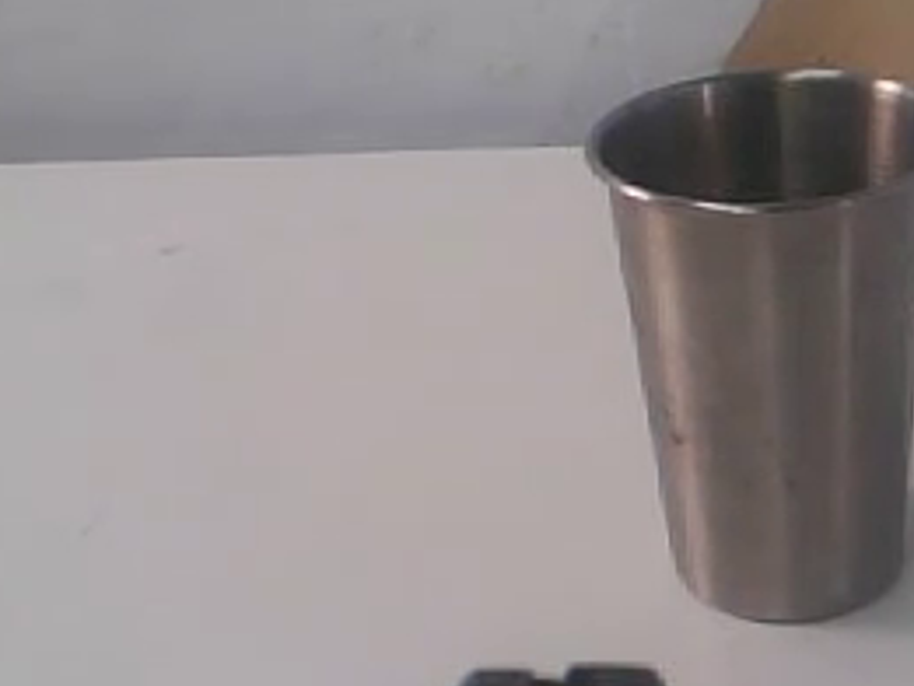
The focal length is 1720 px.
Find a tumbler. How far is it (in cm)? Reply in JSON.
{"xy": [775, 348], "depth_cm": 39.3}
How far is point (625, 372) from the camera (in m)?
0.570
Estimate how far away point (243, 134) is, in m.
0.809
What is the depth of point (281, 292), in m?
0.648
